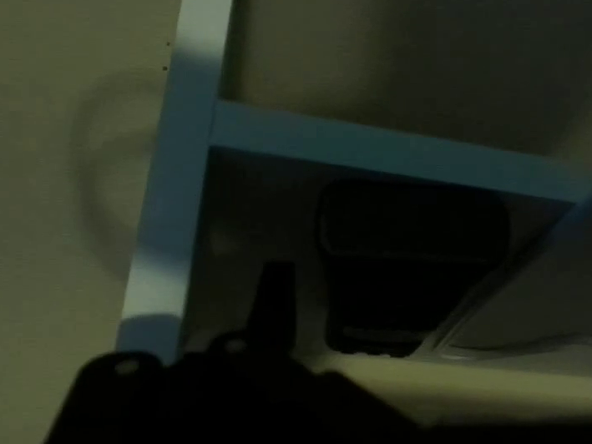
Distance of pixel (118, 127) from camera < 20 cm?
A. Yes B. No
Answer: B
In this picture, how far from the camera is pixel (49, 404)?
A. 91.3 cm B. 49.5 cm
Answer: B
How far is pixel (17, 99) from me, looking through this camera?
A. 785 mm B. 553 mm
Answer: B
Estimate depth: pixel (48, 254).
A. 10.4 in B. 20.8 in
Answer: B
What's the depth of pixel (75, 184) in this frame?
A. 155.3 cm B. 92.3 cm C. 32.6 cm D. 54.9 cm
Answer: D
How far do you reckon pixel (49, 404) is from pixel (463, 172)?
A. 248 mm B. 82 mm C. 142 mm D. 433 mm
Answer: D
